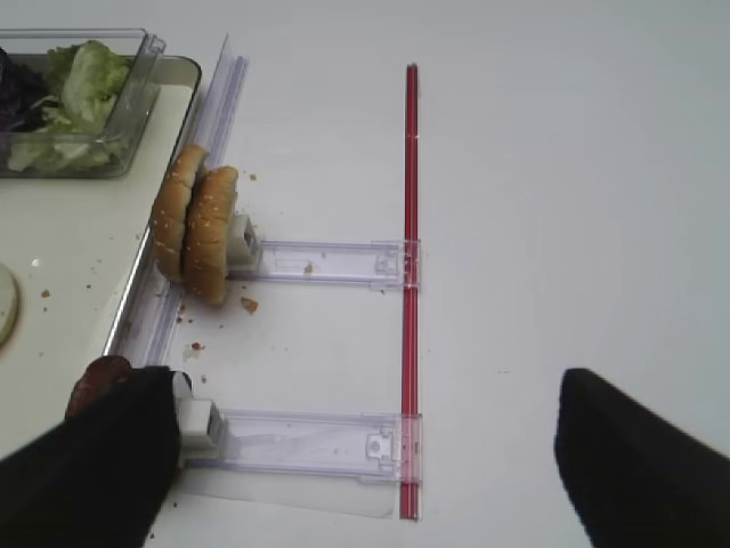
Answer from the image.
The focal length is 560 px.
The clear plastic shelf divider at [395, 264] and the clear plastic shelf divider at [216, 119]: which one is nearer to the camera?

clear plastic shelf divider at [395, 264]

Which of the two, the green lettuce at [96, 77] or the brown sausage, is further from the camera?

green lettuce

